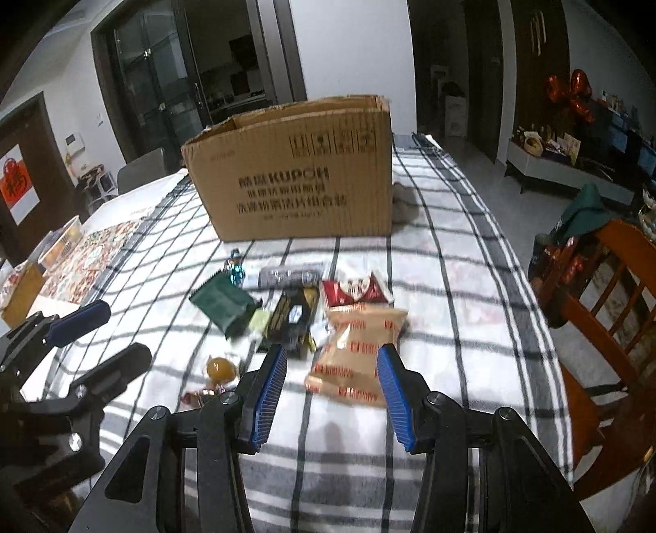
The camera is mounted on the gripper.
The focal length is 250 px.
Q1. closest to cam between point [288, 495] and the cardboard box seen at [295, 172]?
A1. Point [288, 495].

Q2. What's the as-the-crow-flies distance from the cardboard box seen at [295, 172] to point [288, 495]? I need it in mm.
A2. About 288 millimetres.

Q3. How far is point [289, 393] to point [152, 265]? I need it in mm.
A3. About 326 millimetres.

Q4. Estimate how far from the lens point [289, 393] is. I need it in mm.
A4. About 187 millimetres.

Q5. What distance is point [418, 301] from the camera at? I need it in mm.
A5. About 229 millimetres.

